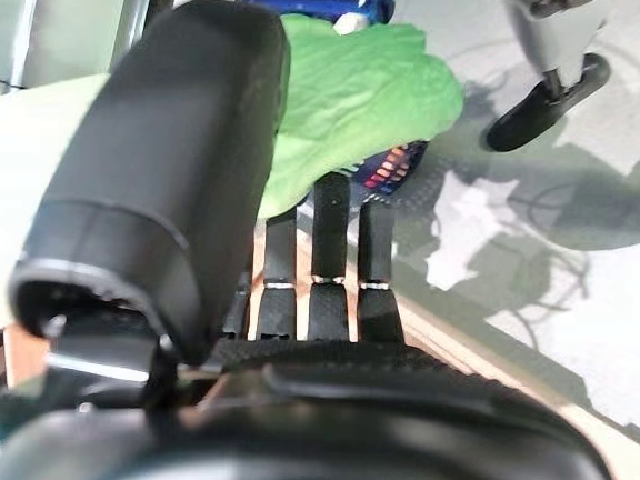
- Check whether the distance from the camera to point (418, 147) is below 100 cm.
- yes
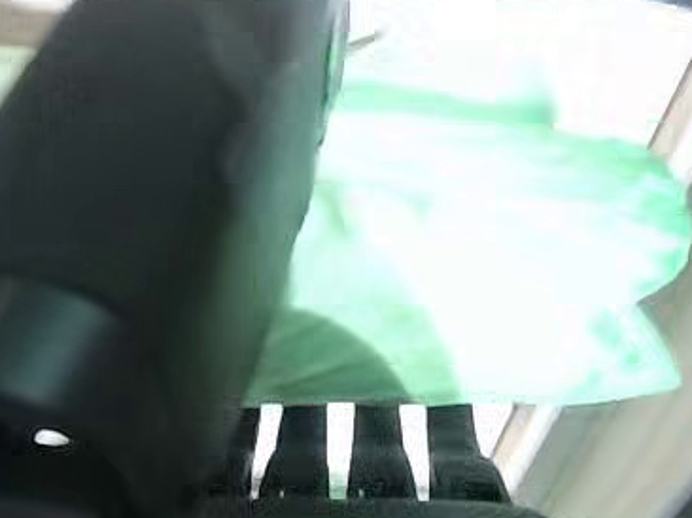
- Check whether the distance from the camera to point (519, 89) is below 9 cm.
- no
